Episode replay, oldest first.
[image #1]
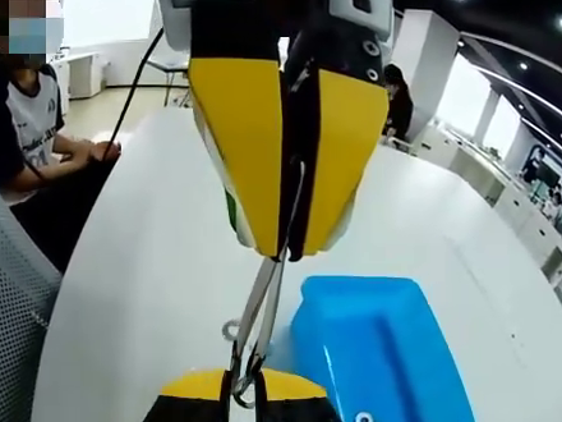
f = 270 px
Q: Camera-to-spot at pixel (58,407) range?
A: 9.5 centimeters
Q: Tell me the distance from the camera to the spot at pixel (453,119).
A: 416.7 centimeters
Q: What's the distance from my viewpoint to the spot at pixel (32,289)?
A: 14.9 centimeters
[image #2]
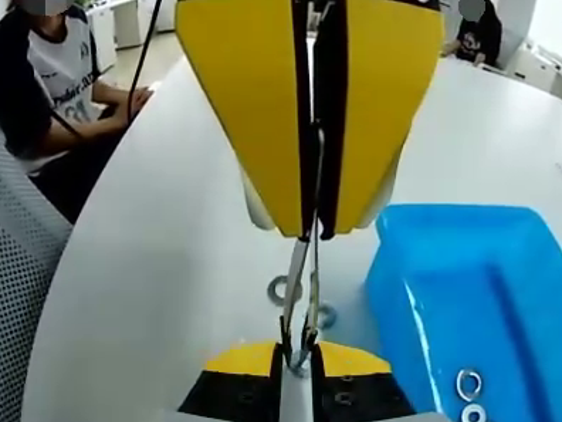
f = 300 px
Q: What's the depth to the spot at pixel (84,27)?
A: 56.3 centimeters
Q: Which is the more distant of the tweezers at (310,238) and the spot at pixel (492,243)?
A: the spot at pixel (492,243)
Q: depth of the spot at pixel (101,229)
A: 18.9 centimeters
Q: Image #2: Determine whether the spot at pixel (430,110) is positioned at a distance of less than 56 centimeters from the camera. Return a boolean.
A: true
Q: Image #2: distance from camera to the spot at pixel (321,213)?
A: 6.4 centimeters
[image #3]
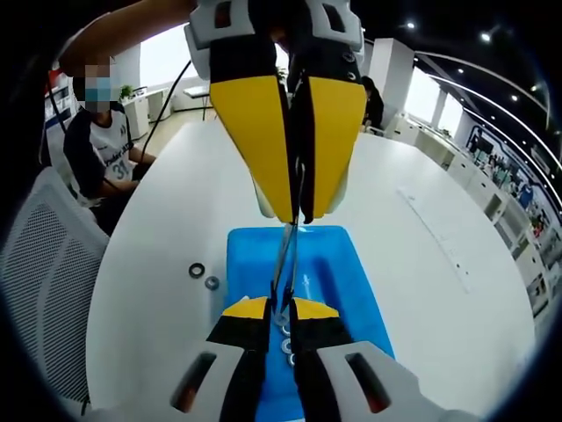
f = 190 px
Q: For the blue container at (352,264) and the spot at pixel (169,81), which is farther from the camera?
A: the spot at pixel (169,81)
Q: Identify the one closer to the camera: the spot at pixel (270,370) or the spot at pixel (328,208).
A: the spot at pixel (328,208)
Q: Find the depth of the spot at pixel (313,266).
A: 21.2 centimeters
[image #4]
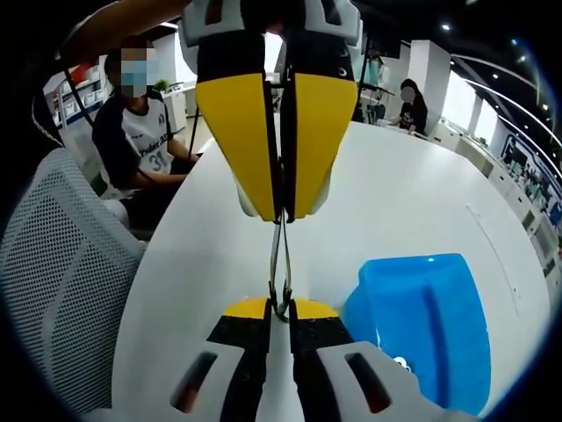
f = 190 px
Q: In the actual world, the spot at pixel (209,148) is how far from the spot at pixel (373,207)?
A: 32.5 centimeters
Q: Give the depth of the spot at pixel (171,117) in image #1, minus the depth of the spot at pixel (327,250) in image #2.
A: 37.7 centimeters
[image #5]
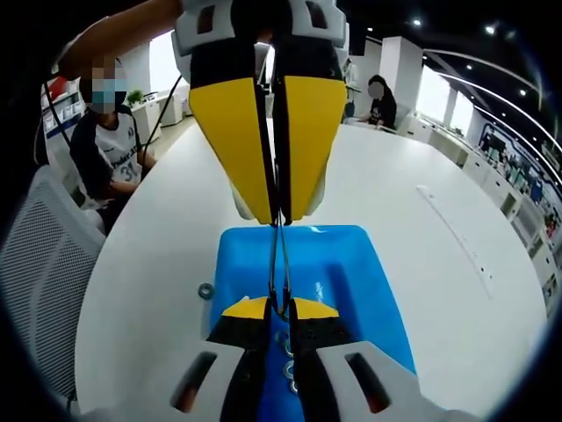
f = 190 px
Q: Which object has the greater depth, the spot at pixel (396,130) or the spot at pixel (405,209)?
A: the spot at pixel (396,130)
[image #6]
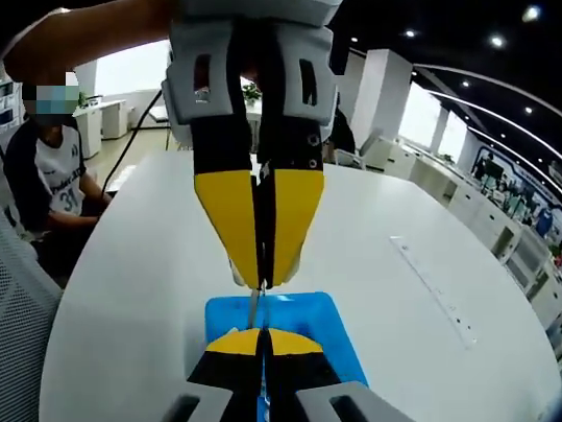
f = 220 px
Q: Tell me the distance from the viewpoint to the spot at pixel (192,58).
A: 7.4 centimeters
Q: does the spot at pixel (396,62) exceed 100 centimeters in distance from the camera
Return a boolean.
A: true
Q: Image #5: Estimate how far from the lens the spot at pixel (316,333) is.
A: 6.9 centimeters
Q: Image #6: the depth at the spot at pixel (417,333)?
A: 23.6 centimeters
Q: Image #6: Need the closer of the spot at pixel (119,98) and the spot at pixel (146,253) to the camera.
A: the spot at pixel (146,253)
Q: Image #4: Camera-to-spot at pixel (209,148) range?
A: 34.6 centimeters
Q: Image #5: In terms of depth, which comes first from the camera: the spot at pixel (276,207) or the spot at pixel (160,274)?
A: the spot at pixel (276,207)
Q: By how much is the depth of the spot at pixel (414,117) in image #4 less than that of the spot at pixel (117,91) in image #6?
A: 150.0 centimeters
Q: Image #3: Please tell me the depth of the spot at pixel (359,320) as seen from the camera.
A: 14.4 centimeters
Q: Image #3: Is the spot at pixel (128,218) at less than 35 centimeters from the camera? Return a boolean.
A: true
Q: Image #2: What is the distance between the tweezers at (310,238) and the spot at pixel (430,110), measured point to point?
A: 38.0 centimeters
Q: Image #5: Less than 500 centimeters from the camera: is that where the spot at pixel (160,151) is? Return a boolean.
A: true
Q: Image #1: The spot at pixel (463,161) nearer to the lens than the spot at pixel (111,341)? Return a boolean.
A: false
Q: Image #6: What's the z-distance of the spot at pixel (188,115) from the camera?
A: 7.6 centimeters
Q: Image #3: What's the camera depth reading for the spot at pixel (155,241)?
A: 20.4 centimeters
